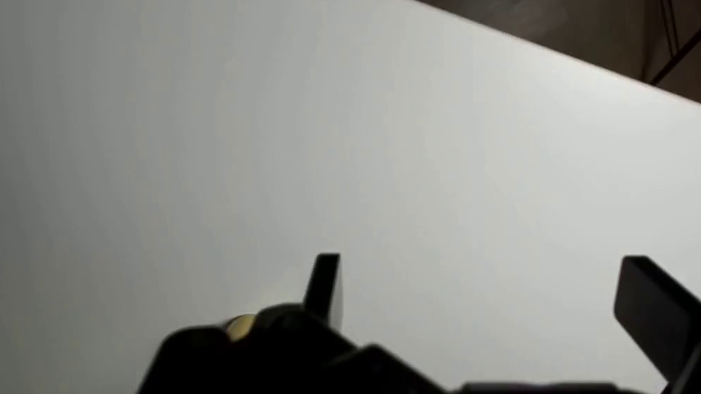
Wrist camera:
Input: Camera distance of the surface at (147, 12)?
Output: 0.567 m.
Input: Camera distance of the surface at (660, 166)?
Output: 0.581 m.
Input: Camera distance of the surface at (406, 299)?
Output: 0.682 m.
